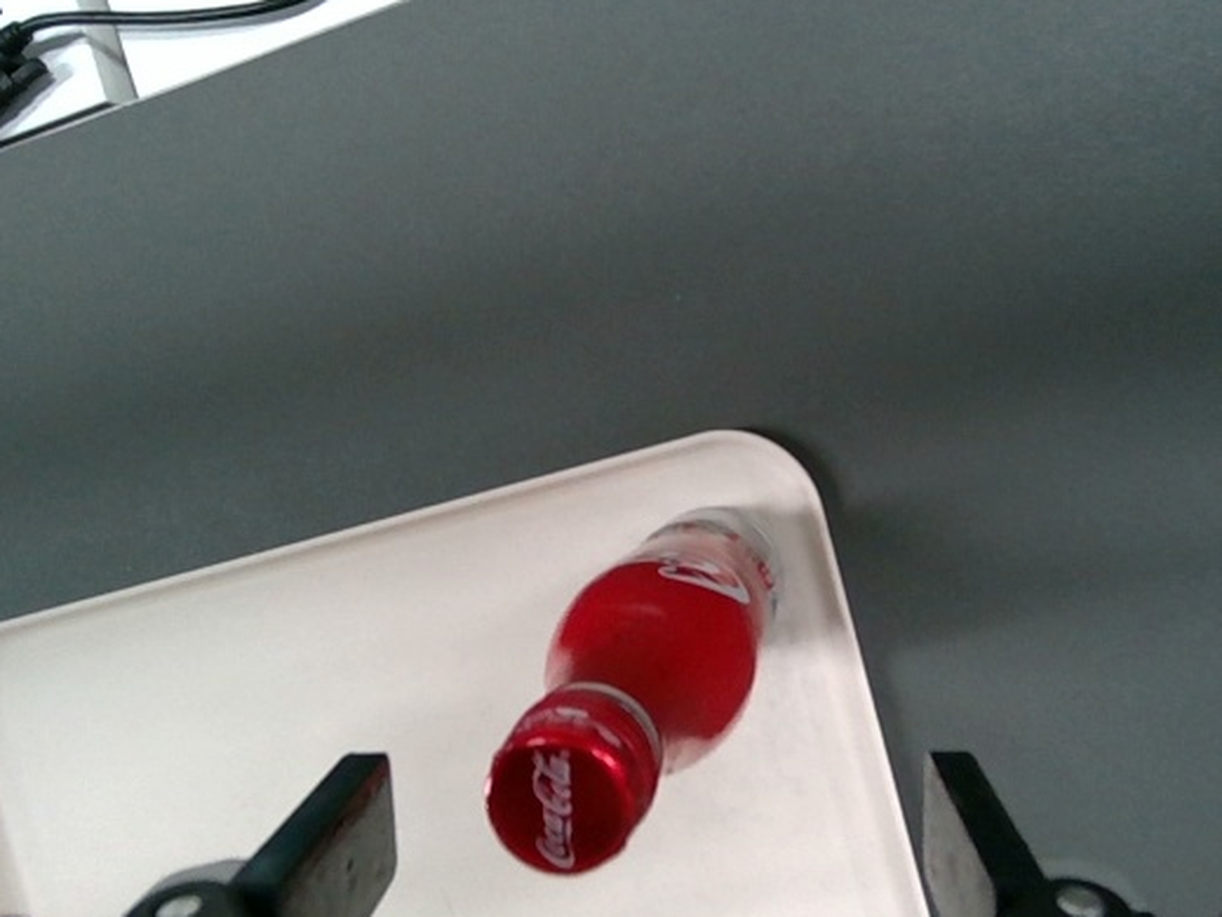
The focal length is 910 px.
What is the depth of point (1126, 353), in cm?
30.8
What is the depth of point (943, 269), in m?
0.313
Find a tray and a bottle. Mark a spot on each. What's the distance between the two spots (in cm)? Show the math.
Tray: pixel (226, 720), depth ≈ 35.7 cm
Bottle: pixel (654, 654), depth ≈ 20.6 cm
Offset in the image plane ≈ 18.8 cm
Depth offset = 35.7 - 20.6 = 15.1 cm
Total distance = √(offset in the image plane² + depth offset²) = √(18.8² + 15.1²) = 24.1 cm
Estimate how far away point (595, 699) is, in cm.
17.8
